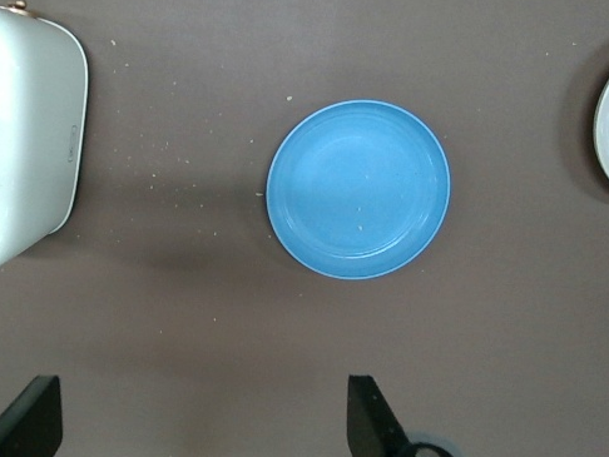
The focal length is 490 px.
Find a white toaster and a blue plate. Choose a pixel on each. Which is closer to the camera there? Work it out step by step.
White toaster: pixel (3, 58), depth ≈ 36.4 cm
Blue plate: pixel (360, 177), depth ≈ 53.8 cm
Depths: 36.4 < 53.8
Answer: white toaster
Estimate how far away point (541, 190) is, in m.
0.545
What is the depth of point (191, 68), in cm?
51.8
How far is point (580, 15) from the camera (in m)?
0.503
